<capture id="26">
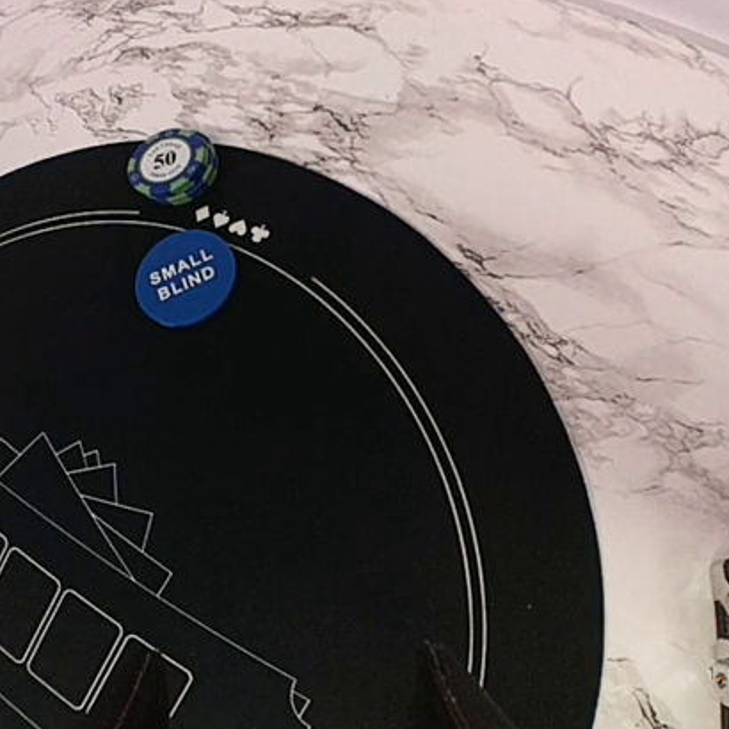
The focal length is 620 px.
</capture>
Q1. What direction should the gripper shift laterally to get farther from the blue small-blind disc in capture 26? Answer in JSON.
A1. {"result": "right"}

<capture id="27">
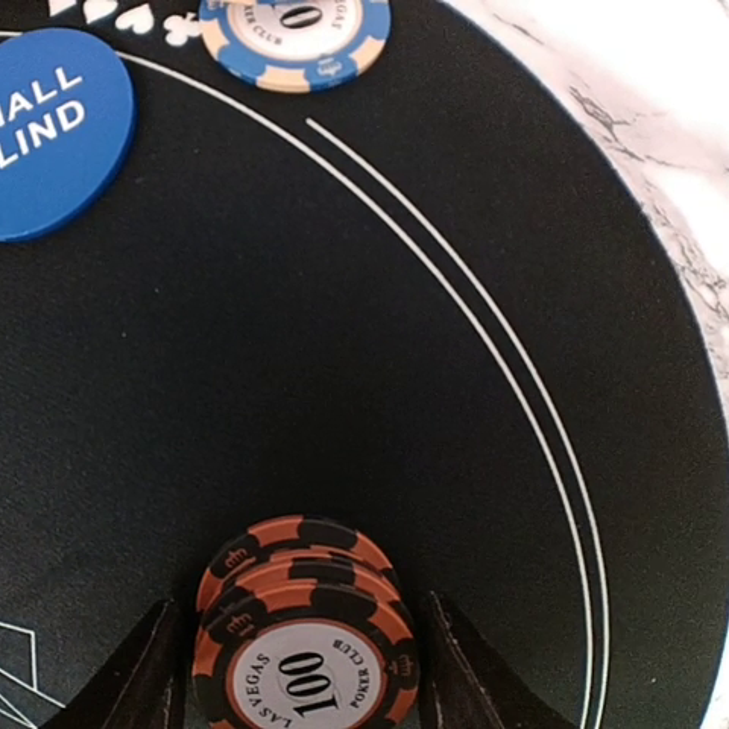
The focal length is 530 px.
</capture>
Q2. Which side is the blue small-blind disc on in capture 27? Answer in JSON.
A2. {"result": "left"}

